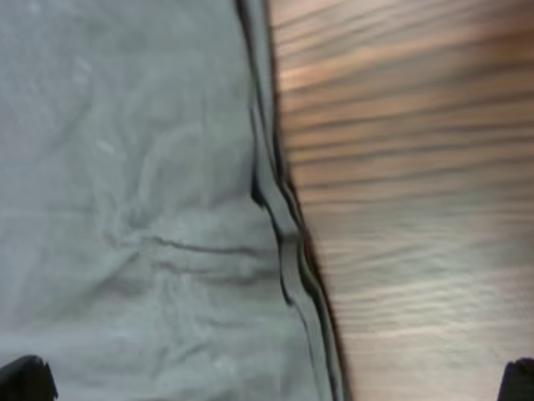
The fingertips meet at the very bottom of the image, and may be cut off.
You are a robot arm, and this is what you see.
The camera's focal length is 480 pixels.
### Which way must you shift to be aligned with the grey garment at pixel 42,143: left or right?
Hmm, left.

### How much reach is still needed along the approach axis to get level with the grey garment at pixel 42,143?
13.3 cm from the fingertips.

